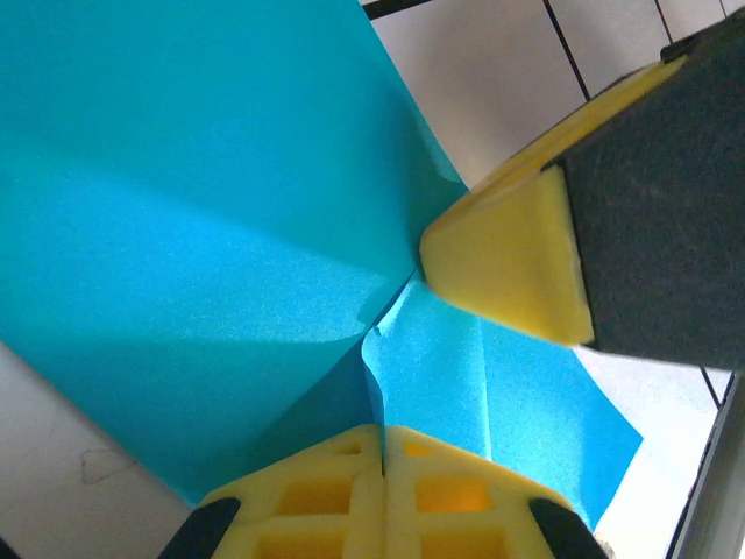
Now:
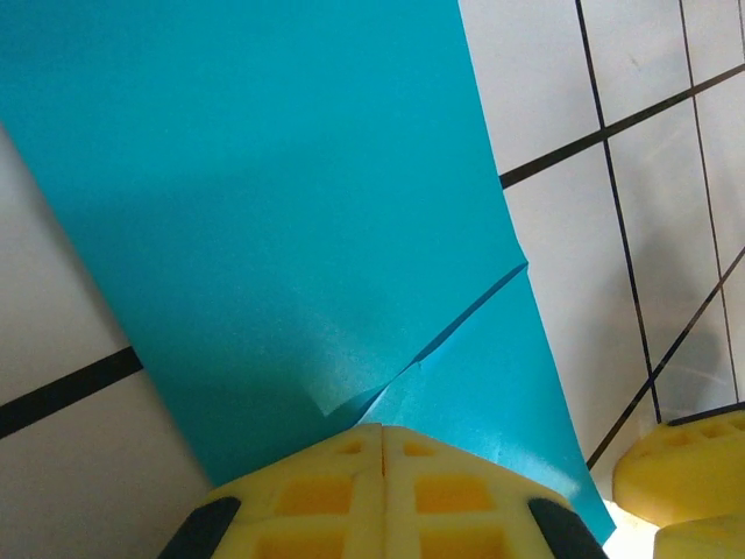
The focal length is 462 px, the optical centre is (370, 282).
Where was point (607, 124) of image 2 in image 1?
out of view
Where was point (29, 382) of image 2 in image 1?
out of view
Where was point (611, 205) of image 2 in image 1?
[553, 33]
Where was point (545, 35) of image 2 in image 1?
out of view
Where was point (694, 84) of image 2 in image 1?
out of view
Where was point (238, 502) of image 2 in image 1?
on the gripper
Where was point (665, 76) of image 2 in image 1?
out of view
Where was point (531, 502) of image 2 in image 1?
on the gripper
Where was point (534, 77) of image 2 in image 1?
out of view
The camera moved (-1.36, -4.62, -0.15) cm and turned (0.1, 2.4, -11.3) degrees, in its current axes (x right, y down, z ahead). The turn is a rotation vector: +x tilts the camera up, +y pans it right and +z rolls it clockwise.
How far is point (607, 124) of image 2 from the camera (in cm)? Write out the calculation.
Match in image 1: out of view, so can't triangulate
Estimated depth ≈ 16.5 cm
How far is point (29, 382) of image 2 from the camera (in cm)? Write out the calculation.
Match in image 1: out of view, so can't triangulate
Estimated depth ≈ 6.1 cm
